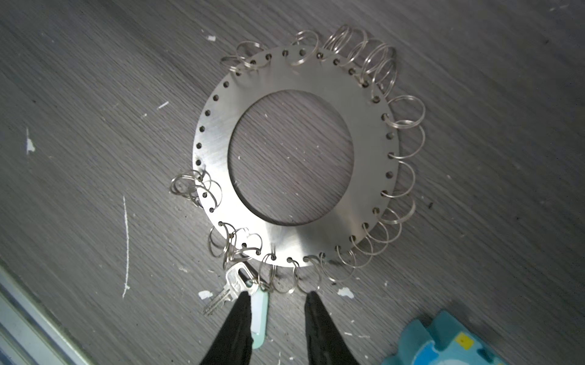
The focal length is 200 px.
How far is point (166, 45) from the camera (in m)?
0.150
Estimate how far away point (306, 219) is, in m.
0.144
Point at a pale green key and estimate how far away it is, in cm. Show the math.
Position in the image: (259, 300)
Edges: (259, 288), (259, 347)
Span in the image = 347 - 288 = 59 px
Physical span: about 4.2 cm
Depth = focal length * physical span / span in the image = 200 * 4.2 / 59 = 14.2 cm
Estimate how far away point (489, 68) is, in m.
0.123
